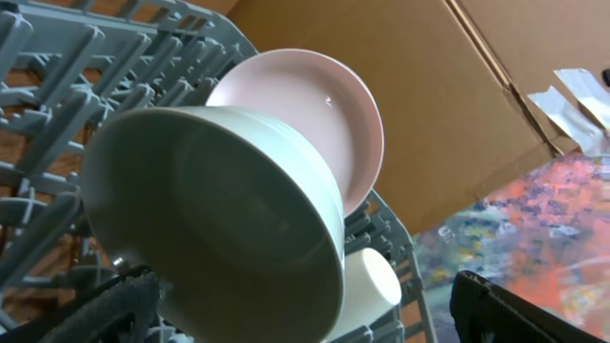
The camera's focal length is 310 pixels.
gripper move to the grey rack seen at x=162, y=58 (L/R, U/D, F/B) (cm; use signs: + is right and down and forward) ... -18, -3, 34
